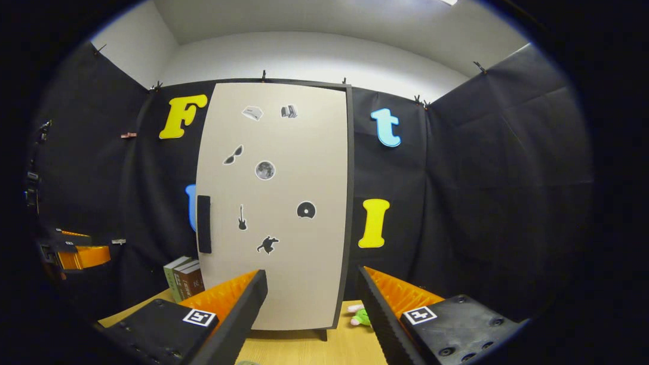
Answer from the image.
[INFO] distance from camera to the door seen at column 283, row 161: 0.40 m
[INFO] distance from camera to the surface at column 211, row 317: 0.06 m
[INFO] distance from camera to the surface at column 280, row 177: 0.39 m
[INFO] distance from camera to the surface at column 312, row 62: 1.08 m
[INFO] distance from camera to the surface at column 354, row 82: 1.09 m
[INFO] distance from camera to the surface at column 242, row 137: 0.37 m
